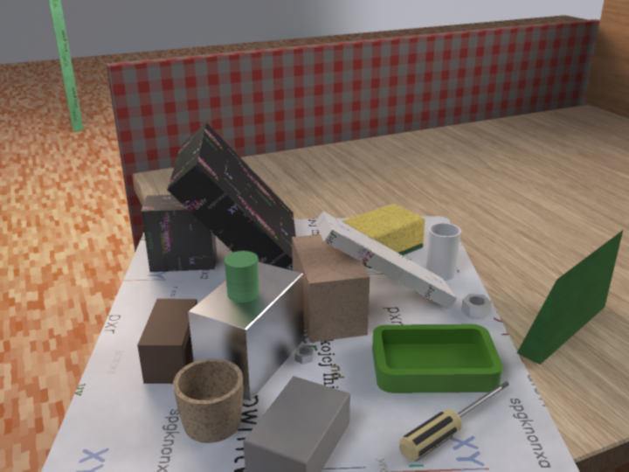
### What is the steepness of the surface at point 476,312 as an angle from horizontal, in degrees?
89

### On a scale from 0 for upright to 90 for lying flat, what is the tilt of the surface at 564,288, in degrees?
0

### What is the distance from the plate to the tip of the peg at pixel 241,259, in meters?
0.03

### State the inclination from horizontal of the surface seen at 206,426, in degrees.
84

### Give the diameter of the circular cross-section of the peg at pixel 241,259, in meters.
0.03

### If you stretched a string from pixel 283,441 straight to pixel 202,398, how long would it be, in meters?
0.11

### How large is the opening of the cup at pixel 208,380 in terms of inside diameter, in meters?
0.05

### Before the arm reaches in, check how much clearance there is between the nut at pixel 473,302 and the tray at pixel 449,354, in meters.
0.04

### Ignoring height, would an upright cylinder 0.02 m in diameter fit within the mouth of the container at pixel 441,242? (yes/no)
Yes

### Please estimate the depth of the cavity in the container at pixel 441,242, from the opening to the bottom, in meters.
0.05

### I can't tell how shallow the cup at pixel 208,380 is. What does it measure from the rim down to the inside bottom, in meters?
0.04

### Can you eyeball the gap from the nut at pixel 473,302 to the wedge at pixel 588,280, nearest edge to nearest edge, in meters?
0.05

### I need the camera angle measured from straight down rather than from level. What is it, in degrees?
63

